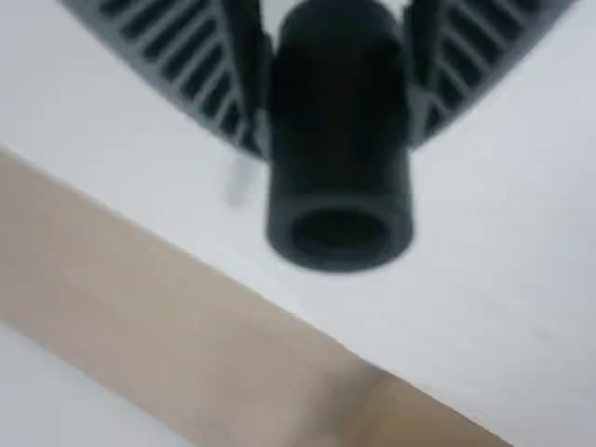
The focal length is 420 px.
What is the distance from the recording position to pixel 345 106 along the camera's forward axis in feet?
0.26

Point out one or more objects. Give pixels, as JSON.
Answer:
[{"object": "sleeve", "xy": [340, 158]}]

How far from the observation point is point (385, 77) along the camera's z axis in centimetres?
8.2

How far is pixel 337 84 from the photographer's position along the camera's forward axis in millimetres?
80

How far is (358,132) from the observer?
0.08m

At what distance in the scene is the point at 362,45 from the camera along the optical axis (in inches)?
3.26
